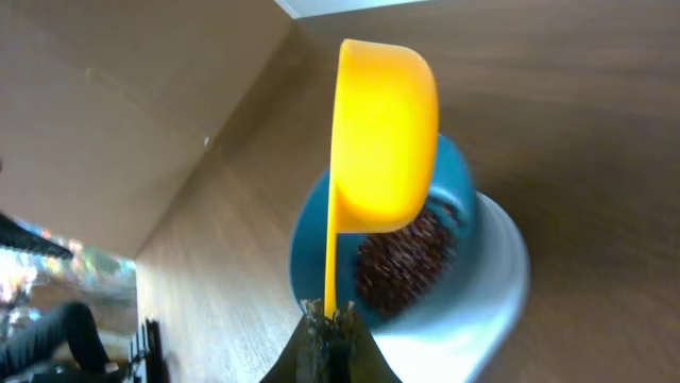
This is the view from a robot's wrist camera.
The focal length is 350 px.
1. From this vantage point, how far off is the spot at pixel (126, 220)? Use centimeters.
I'd say 93.0 centimeters.
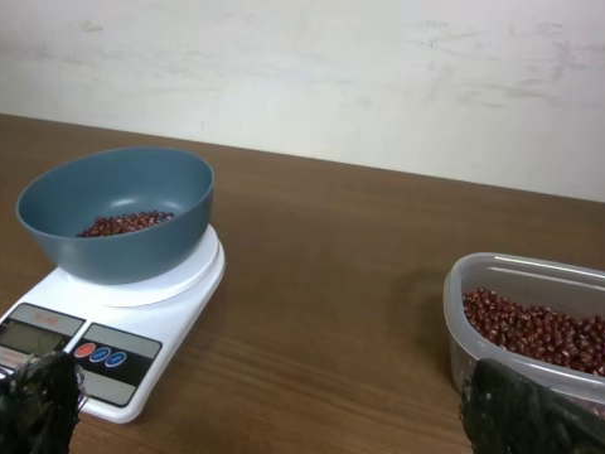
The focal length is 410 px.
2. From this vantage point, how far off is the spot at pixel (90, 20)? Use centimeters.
I'd say 64.1 centimeters.
